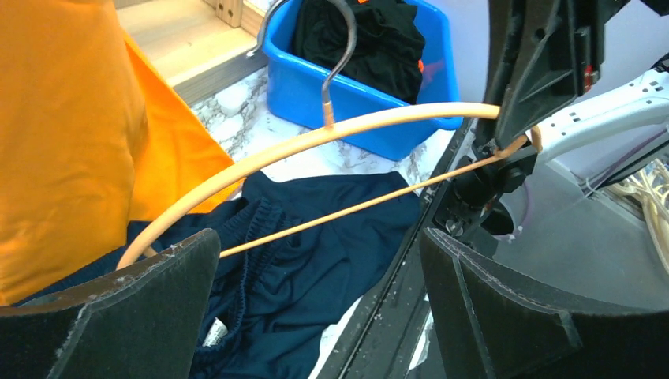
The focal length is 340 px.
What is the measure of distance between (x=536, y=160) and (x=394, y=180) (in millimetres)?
202

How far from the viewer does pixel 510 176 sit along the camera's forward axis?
0.48m

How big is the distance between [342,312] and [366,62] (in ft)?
1.38

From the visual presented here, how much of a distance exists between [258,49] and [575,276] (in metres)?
0.66

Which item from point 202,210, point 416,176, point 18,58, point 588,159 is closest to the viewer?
point 18,58

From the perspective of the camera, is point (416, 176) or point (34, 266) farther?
point (416, 176)

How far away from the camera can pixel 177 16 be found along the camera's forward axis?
1.946 ft

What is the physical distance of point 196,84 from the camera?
0.48 metres

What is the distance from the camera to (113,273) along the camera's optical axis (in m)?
0.09

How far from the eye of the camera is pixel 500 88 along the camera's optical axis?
0.26 meters

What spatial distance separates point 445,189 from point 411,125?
15.4cm

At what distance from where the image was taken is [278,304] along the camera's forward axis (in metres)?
0.35

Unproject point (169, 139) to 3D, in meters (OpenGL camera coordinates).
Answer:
(-0.198, 0.064, -0.400)

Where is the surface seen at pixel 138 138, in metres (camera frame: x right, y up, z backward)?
(-0.196, 0.054, -0.334)

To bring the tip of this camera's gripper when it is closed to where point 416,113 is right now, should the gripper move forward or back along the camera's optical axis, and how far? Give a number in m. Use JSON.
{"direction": "forward", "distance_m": 0.074}

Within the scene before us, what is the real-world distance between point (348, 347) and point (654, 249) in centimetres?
74.4

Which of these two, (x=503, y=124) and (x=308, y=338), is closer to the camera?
(x=503, y=124)

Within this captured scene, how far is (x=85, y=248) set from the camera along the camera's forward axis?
277 mm

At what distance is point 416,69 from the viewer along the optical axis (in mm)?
598

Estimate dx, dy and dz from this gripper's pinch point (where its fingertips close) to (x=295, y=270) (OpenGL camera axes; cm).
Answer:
(-3.8, -6.4, -21.9)

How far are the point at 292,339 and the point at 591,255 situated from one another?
1.967 ft

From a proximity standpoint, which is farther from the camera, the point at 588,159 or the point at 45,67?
the point at 588,159

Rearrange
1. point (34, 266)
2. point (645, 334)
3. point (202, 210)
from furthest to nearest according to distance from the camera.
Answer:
point (202, 210), point (34, 266), point (645, 334)

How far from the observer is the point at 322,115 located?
20.58 inches

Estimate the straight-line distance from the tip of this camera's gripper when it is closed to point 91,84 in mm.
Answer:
171

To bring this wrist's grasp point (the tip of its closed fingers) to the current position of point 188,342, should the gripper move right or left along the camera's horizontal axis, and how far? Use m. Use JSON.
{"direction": "left", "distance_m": 0.044}

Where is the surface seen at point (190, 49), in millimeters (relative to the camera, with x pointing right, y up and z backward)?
(-242, 238, -559)
